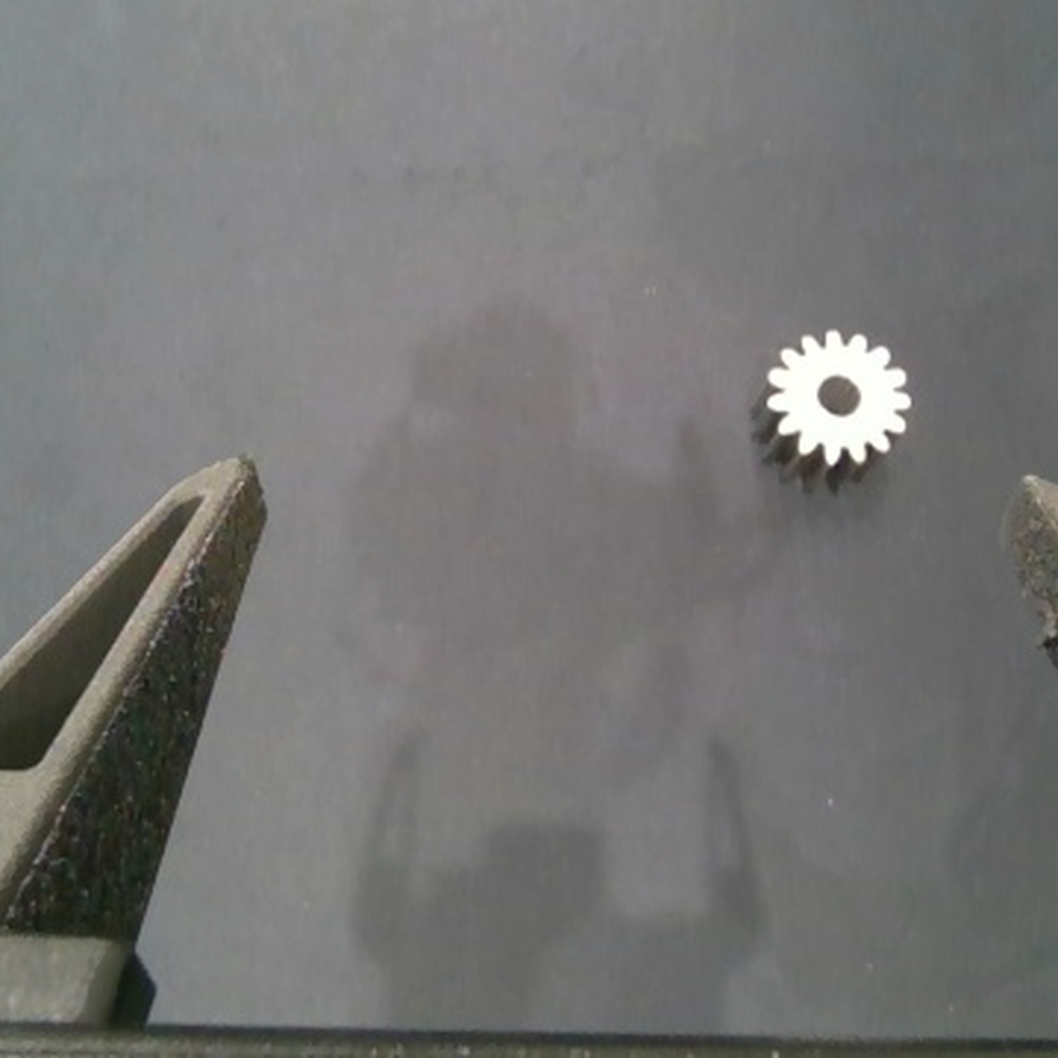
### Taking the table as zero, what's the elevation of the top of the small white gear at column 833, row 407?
32 mm

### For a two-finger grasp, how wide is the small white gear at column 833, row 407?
49 mm

